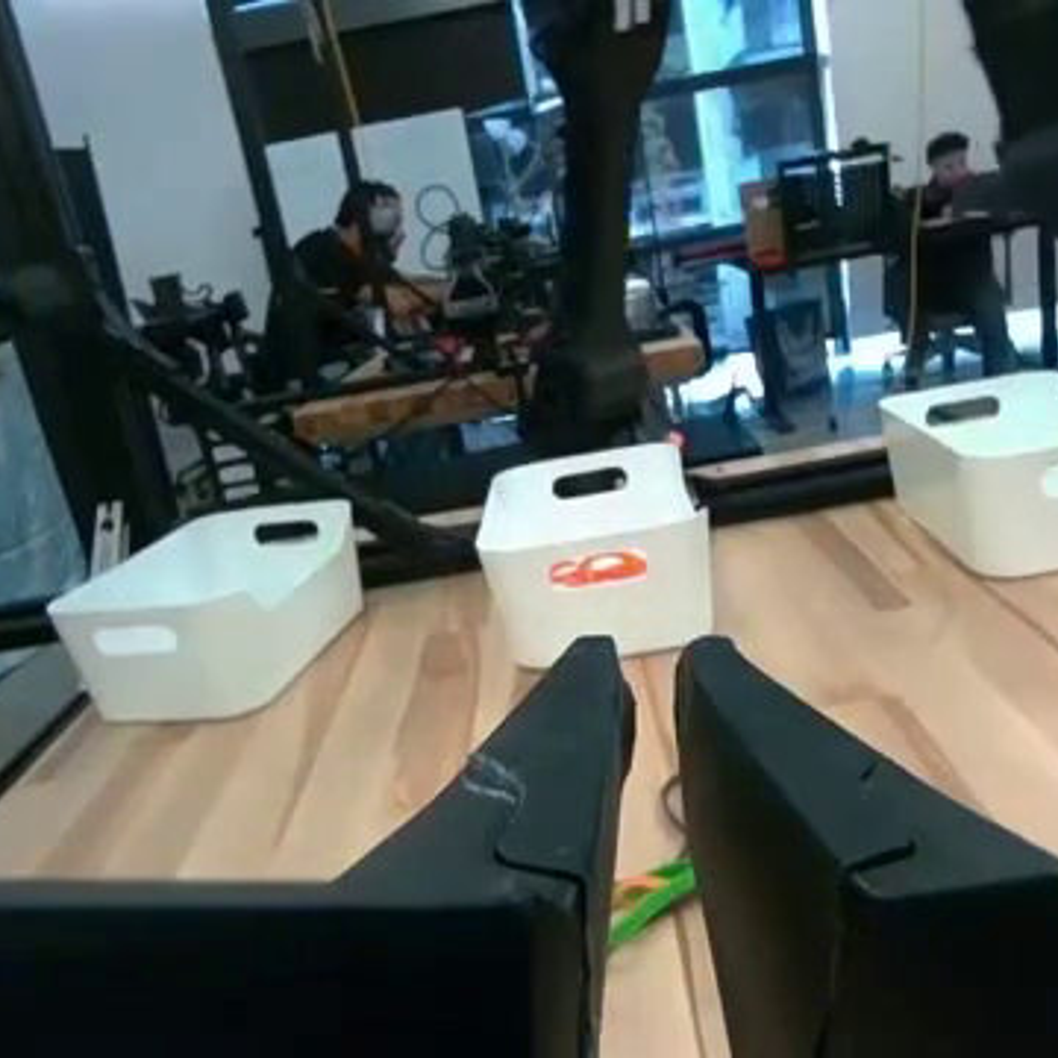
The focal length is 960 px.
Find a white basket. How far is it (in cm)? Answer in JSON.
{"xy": [201, 627], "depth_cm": 56.8}
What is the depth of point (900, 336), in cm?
362.3
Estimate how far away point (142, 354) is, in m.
0.748
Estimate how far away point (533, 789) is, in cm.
7.0
